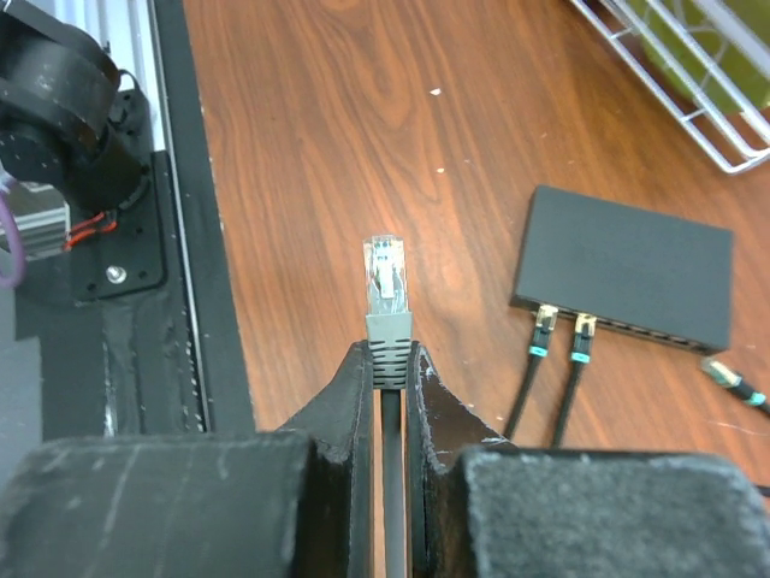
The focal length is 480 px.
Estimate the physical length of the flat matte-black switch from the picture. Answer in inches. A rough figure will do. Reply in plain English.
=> 6 inches, roughly.
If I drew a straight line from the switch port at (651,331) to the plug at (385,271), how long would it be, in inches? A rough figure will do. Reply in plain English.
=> About 11 inches.
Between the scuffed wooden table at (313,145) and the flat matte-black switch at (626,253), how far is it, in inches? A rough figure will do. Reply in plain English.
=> They're about 11 inches apart.
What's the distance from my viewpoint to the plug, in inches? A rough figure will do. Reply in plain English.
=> Roughly 5 inches from the viewpoint.
